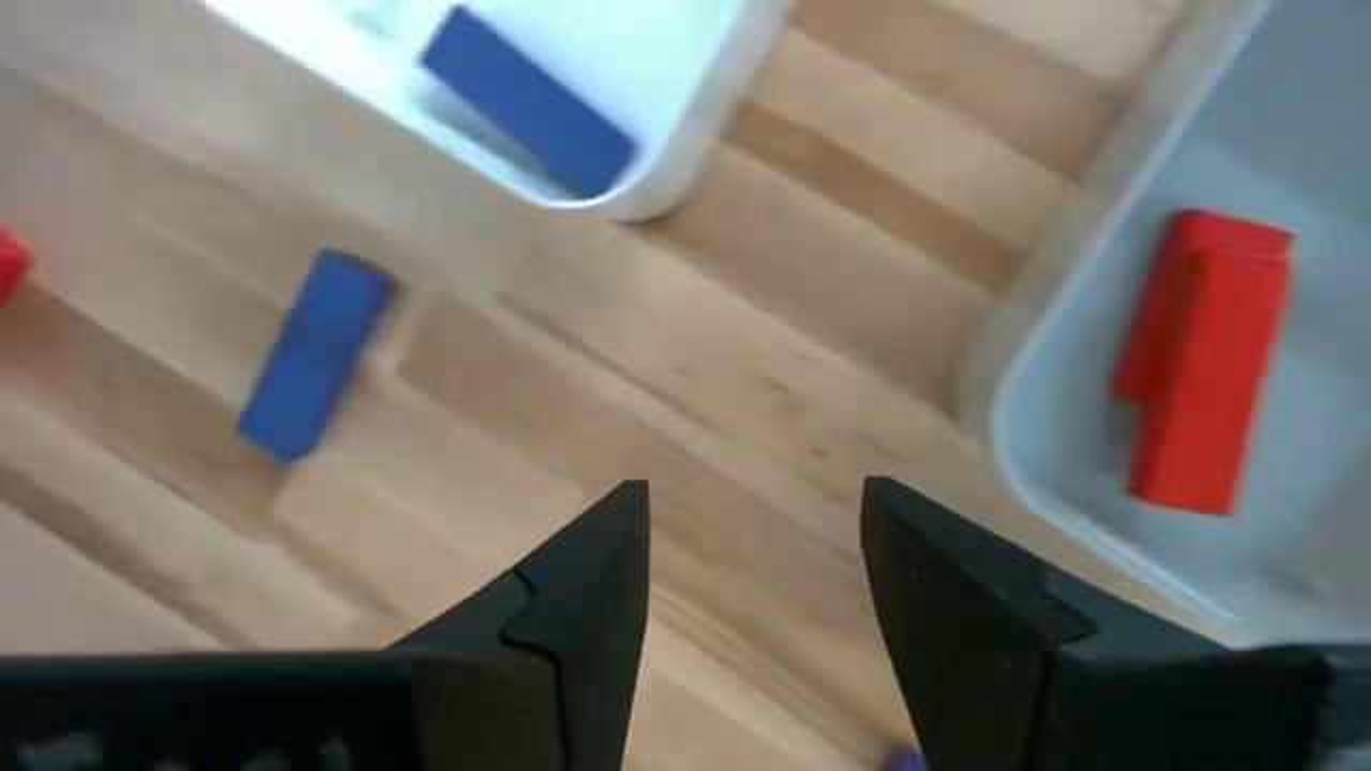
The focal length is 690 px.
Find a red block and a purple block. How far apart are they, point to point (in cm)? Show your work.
Red block: at (1200, 354), depth ≈ 19.7 cm
Purple block: at (525, 97), depth ≈ 22.9 cm
Gap in the image plane ≈ 22.0 cm
Depth gap = 22.9 - 19.7 = 3.2 cm
Total distance = sqrt(gap in the image plane^2 + depth gap^2) = sqrt(22.0^2 + 3.2^2) = 22.2 cm
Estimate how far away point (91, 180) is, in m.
0.267
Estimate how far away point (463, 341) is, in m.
0.256
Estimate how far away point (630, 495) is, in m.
0.098
